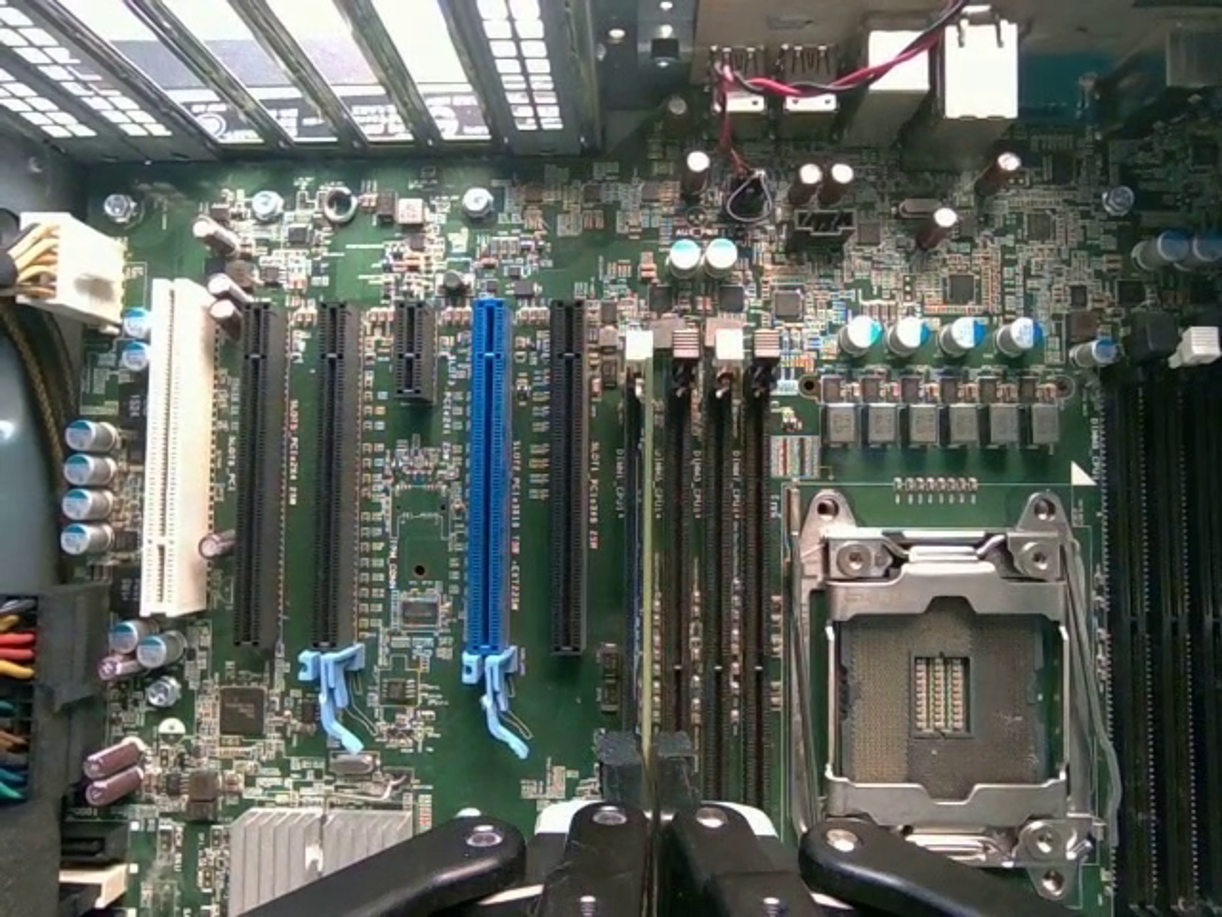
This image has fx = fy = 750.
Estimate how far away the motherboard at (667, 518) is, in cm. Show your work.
Actual span ≈ 27.1 cm
Edge pixels: (82, 520), (1110, 517)
Span in pixels = sqrt((1110 - 82)^2 + (520 - 517)^2) = 1028 px
Distance = focal length * actual span / span in pixels = 750 * 27.1 / 1028 = 19.8 cm
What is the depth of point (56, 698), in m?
0.181
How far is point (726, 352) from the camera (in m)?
0.181
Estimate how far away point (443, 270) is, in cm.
20.5
